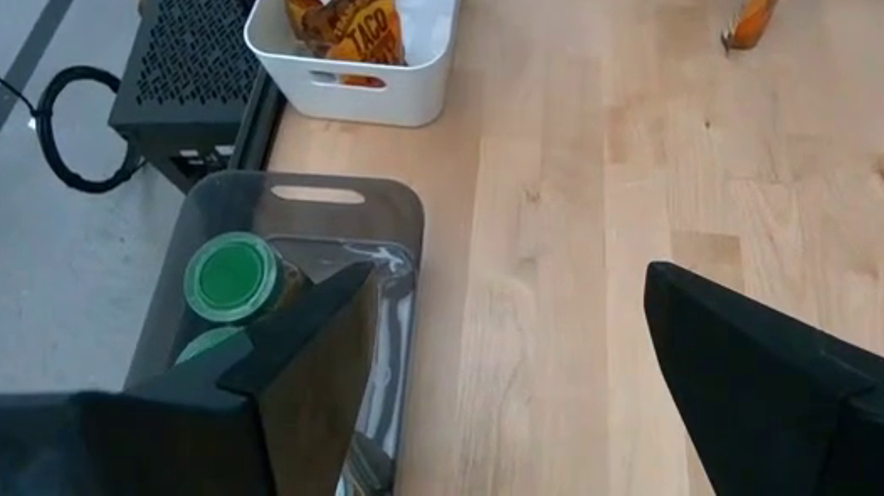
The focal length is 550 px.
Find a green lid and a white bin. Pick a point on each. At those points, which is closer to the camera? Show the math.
Green lid: pixel (232, 279), depth ≈ 25.6 cm
White bin: pixel (404, 103), depth ≈ 39.2 cm
Comparison: 25.6 < 39.2
Closer: green lid
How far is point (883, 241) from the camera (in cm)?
38.0
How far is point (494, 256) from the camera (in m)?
0.378
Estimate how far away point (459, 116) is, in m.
0.428
